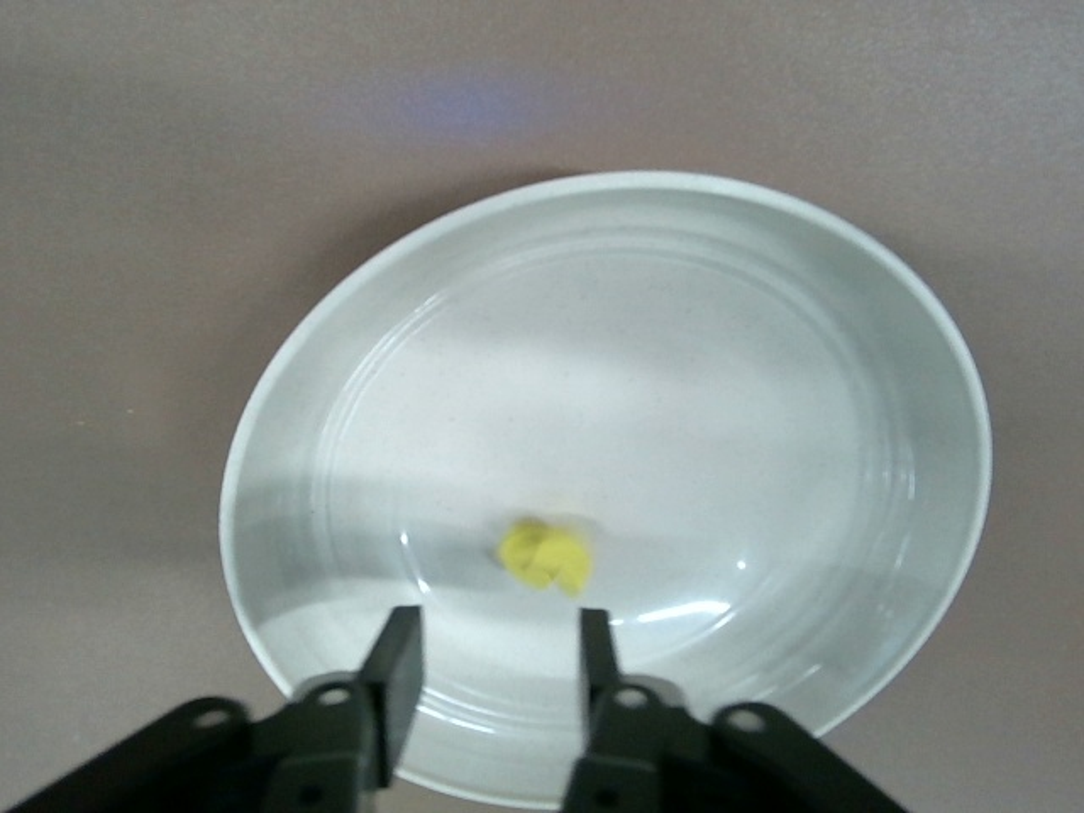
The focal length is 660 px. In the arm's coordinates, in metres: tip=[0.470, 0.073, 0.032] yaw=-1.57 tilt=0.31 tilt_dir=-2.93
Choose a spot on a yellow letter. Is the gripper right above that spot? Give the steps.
Yellow letter: at (547, 554)
Going straight down, the gripper lands at: (500, 569)
Error right in the picture ~ 0.013 m
Error up in the picture ~ 0.009 m
Picture right, in the arm's axes = (cos(yaw), sin(yaw)) = (cos(-1.57), sin(-1.57)) = (0.001, -1.000)
Picture up, in the arm's axes = (-sin(yaw), cos(yaw)) = (1.000, 0.001)
Move = error right * picture right + error up * picture up = 0.013 * (0.001, -1.000) + 0.009 * (1.000, 0.001) = (0.009, -0.013) m
Target = tip + move = (0.470, 0.073) + (0.009, -0.013) = (0.479, 0.060) m
Length of the move = sqrt(0.009**2 + (-0.013)**2) = 0.016 m
Lined up (within 0.02 m)? 0.016 < 0.02, so yes
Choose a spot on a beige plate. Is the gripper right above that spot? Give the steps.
Beige plate: at (815, 337)
Going straight down, the gripper lands at: (500, 569)
Error right in the picture ~ 0.082 m
Error up in the picture ~ 0.070 m
Picture right, in the arm's axes = (cos(yaw), sin(yaw)) = (cos(-1.57), sin(-1.57)) = (0.001, -1.000)
Picture up, in the arm's axes = (-sin(yaw), cos(yaw)) = (1.000, 0.001)
Move = error right * picture right + error up * picture up = 0.082 * (0.001, -1.000) + 0.070 * (1.000, 0.001) = (0.070, -0.082) m
Target = tip + move = (0.470, 0.073) + (0.070, -0.082) = (0.540, -0.009) m
Length of the move = sqrt(0.070**2 + (-0.082)**2) = 0.108 m
Lined up (within 0.02 m)? 0.108 >= 0.02, so no
